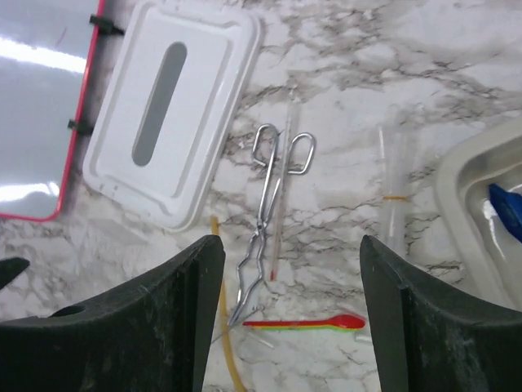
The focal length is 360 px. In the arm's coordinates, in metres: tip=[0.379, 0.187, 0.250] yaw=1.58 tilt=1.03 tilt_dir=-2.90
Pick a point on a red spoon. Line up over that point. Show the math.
Red spoon: at (350, 322)
Spot straight below the gripper: (382, 240)
Error right in the image ≈ -0.036 m
Error up in the image ≈ -0.084 m
Image right, in the arm's axes = (cos(yaw), sin(yaw)) = (cos(1.58), sin(1.58)) = (-0.009, 1.000)
Image up, in the arm's axes = (-sin(yaw), cos(yaw)) = (-1.000, -0.009)
Move = error right * image right + error up * image up = -0.036 * (-0.009, 1.000) + (-0.084) * (-1.000, -0.009) = (0.084, -0.035) m
Goal = tip + move = (0.379, 0.187) + (0.084, -0.035) = (0.463, 0.152) m
Length of the move = sqrt(0.084^2 + (-0.035)^2) = 0.091 m
Lined up before the move (within 0.02 m)? 0.091 >= 0.02, so no
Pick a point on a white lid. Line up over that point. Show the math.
White lid: at (189, 51)
Spot straight below the gripper: (382, 240)
Error right in the image ≈ -0.233 m
Error up in the image ≈ 0.245 m
Image right, in the arm's axes = (cos(yaw), sin(yaw)) = (cos(1.58), sin(1.58)) = (-0.009, 1.000)
Image up, in the arm's axes = (-sin(yaw), cos(yaw)) = (-1.000, -0.009)
Move = error right * image right + error up * image up = -0.233 * (-0.009, 1.000) + 0.245 * (-1.000, -0.009) = (-0.243, -0.235) m
Goal = tip + move = (0.379, 0.187) + (-0.243, -0.235) = (0.136, -0.048) m
Length of the move = sqrt((-0.243)^2 + (-0.235)^2) = 0.338 m
Lined up before the move (within 0.02 m)? 0.338 >= 0.02, so no
